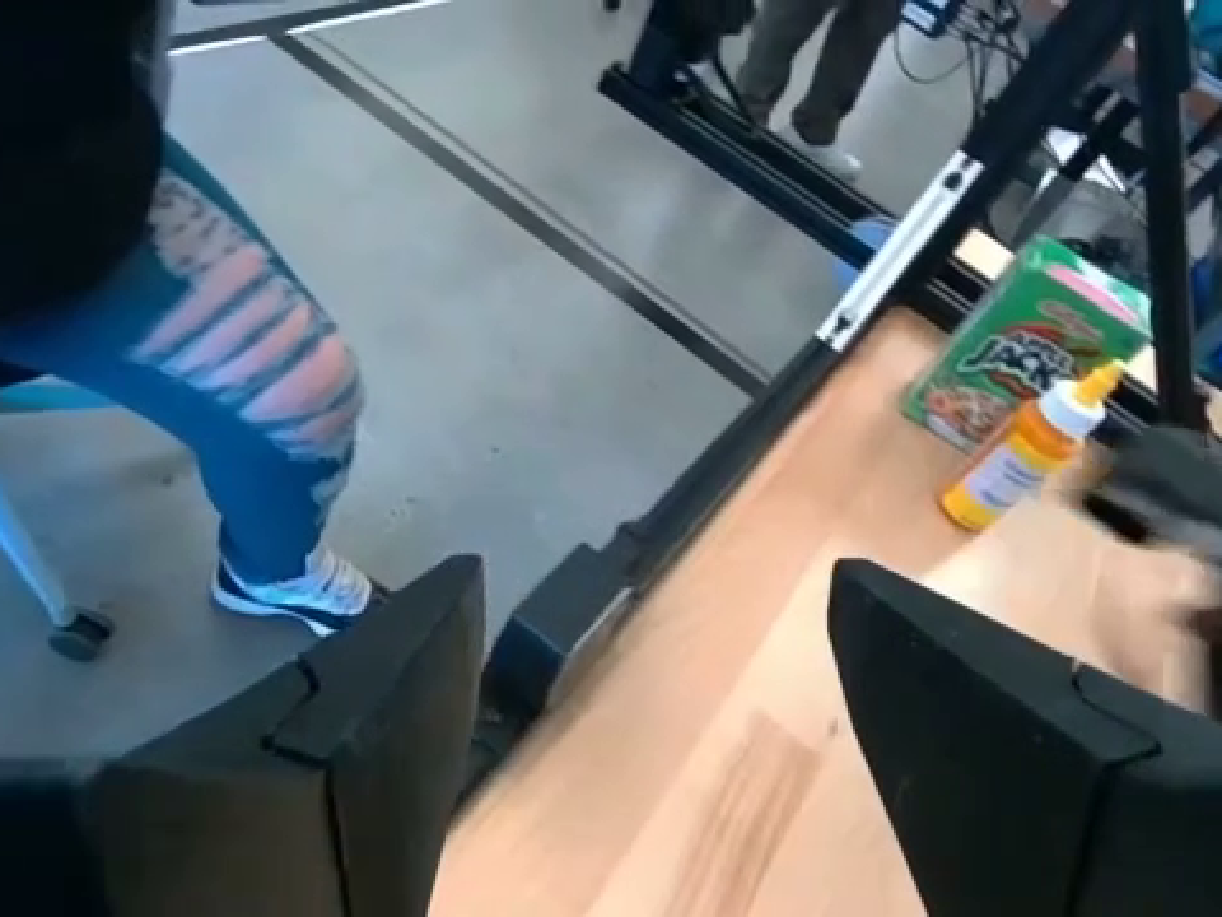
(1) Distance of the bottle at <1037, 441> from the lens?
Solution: The camera is separated from the bottle at <1037, 441> by 42.1 cm.
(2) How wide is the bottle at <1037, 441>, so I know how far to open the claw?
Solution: The true width of the bottle at <1037, 441> is 3.4 cm.
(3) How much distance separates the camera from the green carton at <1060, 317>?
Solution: In camera coordinates, the green carton at <1060, 317> has a depth of 44.1 cm.
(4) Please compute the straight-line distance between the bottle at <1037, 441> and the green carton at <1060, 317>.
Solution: The vector from the bottle at <1037, 441> to the green carton at <1060, 317> has a length of 7.4 cm.
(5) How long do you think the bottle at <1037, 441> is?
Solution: The overall length of the bottle at <1037, 441> works out to 11.5 cm.
